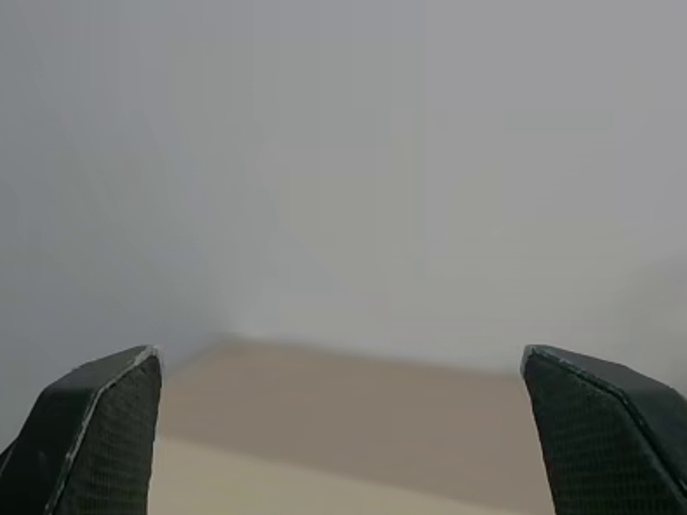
Query: As seen in the photo, which lies farther from the camera: point (x=28, y=444) or point (x=42, y=268)? Tell me briefly.
Result: Point (x=42, y=268) sits farther back.
Query: Next, the distance between point (x=42, y=268) and point (x=646, y=413). Use centimetres. Tell me briefly.
Result: About 77.5 cm.
Query: How much depth separates point (x=646, y=413) from point (x=47, y=253), in centimetres? Tell me briefly.
Result: 67.3 cm, approximately.
Query: Between point (x=28, y=444) and point (x=47, y=253), what's the distance, in centimetres? Tell me briefly.
Result: About 74.6 cm.
